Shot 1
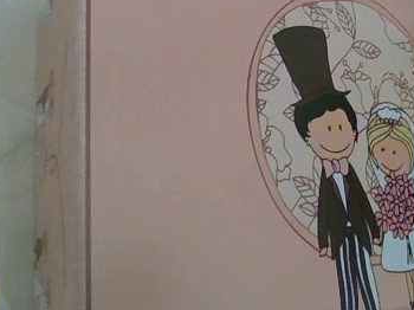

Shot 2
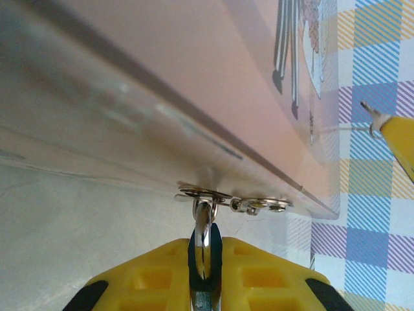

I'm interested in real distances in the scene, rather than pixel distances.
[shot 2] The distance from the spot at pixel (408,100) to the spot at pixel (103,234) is 67.9 centimeters.
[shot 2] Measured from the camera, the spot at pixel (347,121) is 62.0 centimeters away.
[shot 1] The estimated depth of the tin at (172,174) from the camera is 14.7 centimeters.
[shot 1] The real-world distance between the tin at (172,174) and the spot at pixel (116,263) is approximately 3.1 centimeters.
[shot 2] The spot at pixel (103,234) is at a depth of 12.8 centimeters.
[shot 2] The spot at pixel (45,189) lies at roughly 10.3 centimeters from the camera.
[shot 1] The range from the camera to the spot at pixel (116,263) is 13.4 centimeters.
